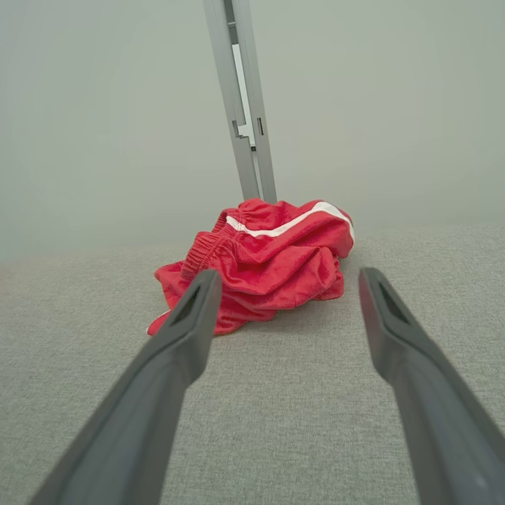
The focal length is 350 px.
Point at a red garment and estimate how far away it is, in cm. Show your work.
Location: (275, 246)
Opposite edges: (163, 290), (352, 229)
Apparent size = √((352 − 163)² + (290 − 229)²) = 199 px
True size ≈ 19.5 cm
Distance from the camera = focal length × true size / apparent size = 350 × 19.5 / 199 = 34.3 cm
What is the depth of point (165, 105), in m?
0.74
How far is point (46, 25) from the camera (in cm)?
69.9
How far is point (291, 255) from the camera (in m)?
0.30
